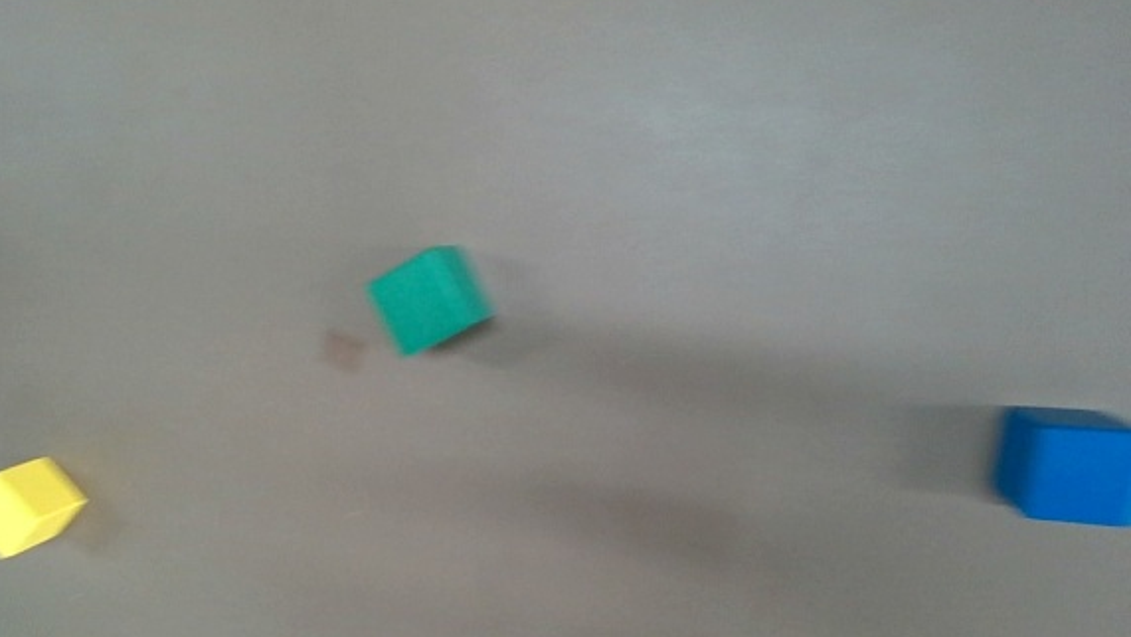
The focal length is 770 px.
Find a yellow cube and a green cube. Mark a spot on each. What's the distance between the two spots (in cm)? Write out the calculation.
Yellow cube: at (22, 505), depth ≈ 56.7 cm
Green cube: at (428, 301), depth ≈ 43.9 cm
Offset in the image plane ≈ 34.2 cm
Depth offset = 56.7 - 43.9 = 12.8 cm
Total distance = √(offset in the image plane² + depth offset²) = √(34.2² + 12.8²) = 36.5 cm
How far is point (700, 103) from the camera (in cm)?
42.5
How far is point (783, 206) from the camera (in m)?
0.427
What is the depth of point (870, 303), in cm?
42.7
